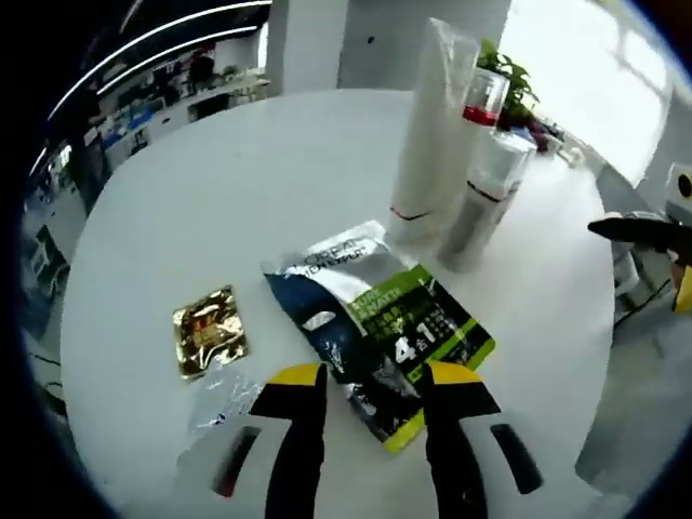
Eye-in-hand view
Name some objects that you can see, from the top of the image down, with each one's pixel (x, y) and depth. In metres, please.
1. white squeeze tube: [434, 157], 0.142 m
2. white squeeze tube: [497, 168], 0.120 m
3. gold foil packet: [210, 328], 0.138 m
4. clear plastic wrapper: [225, 391], 0.112 m

